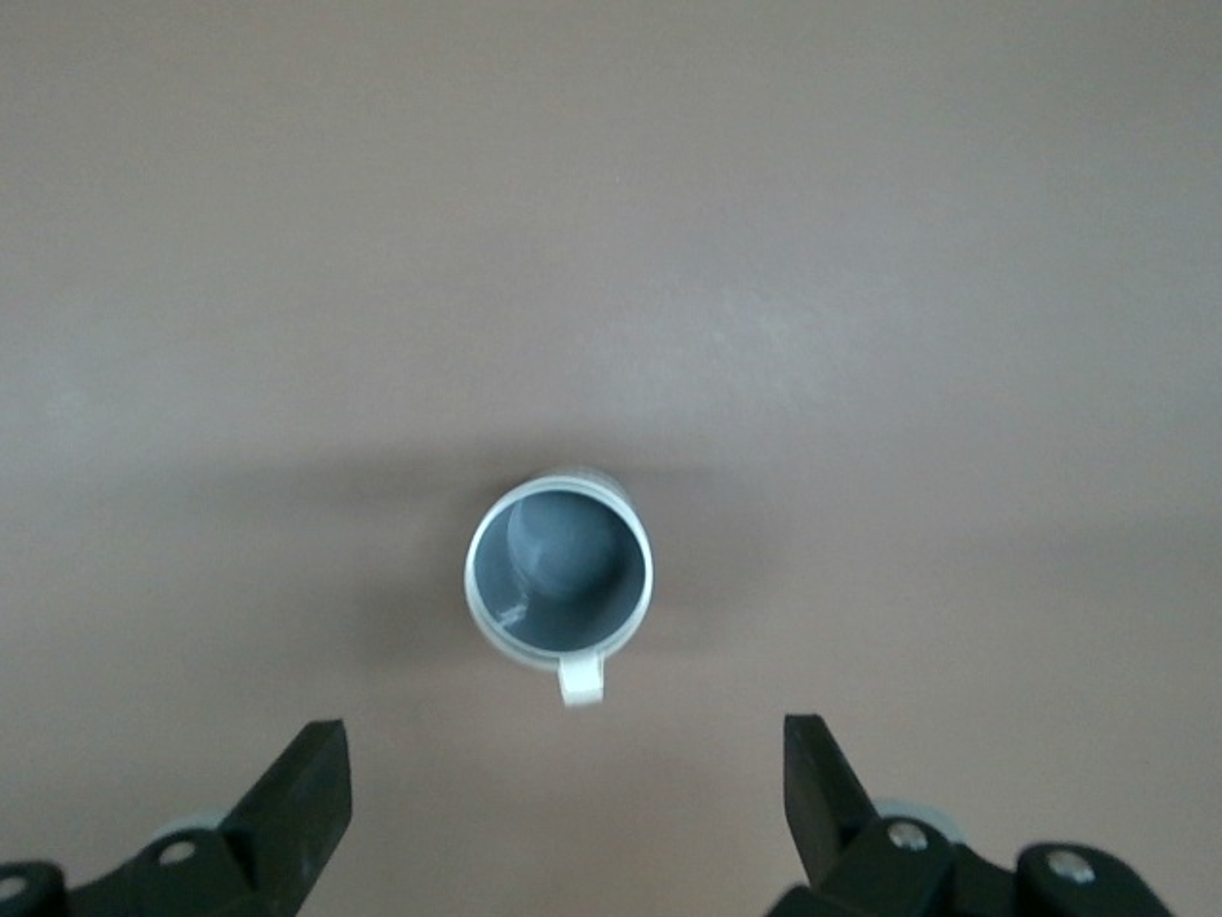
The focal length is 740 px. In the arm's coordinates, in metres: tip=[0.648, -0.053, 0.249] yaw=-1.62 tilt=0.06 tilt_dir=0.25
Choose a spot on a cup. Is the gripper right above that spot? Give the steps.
Cup: at (558, 574)
Where the gripper would land: (600, 545)
Offset right in the image ≈ -0.023 m
Offset up in the image ≈ -0.016 m
Image right, in the arm's axes = (cos(yaw), sin(yaw)) = (cos(-1.62), sin(-1.62)) = (-0.049, -0.999)
Image up, in the arm's axes = (-sin(yaw), cos(yaw)) = (0.999, -0.049)
Move = offset right · image right + offset up · image up = -0.023 · (-0.049, -0.999) + (-0.016) · (0.999, -0.049) = (-0.015, 0.024) m
Target = tip + move = (0.648, -0.053) + (-0.015, 0.024) = (0.633, -0.029) m
Distance to move = √((-0.015)² + 0.024²) = 0.028 m
Lined up (within 0.02 m)? 0.028 ≥ 0.02, so no
